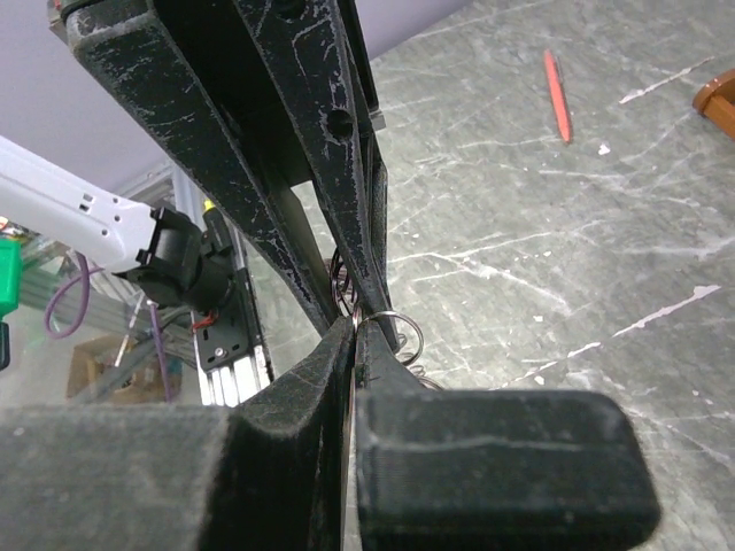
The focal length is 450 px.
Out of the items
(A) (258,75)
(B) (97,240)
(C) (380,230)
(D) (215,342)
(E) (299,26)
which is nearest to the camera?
(E) (299,26)

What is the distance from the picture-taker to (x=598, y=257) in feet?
1.444

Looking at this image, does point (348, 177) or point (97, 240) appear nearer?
point (348, 177)

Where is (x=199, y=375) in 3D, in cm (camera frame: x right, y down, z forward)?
(-21.4, 12.5, 54.4)

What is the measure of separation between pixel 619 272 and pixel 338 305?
0.359 metres

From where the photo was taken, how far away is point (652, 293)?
410mm

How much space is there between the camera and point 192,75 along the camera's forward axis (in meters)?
0.109

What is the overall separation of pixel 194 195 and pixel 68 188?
0.971 feet

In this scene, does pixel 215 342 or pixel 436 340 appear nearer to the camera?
pixel 436 340

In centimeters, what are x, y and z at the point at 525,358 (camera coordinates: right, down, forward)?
(14.1, 8.2, 42.6)

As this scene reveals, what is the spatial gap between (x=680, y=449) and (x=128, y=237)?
0.513 meters

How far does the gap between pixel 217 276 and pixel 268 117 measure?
0.436 meters

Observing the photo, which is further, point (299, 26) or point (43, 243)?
point (43, 243)

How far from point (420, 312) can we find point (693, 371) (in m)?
0.246

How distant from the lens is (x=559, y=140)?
50.7 cm

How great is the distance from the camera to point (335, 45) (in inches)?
4.36

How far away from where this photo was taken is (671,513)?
0.343m

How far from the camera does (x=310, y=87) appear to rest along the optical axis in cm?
11.6

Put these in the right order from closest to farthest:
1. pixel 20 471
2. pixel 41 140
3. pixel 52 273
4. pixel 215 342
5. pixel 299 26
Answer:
pixel 20 471 → pixel 299 26 → pixel 215 342 → pixel 41 140 → pixel 52 273

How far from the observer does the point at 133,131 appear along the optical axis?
68.6cm

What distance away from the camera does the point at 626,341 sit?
402 millimetres

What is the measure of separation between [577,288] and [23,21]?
0.691 meters

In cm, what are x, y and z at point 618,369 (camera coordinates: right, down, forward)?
(21.4, 8.5, 39.5)
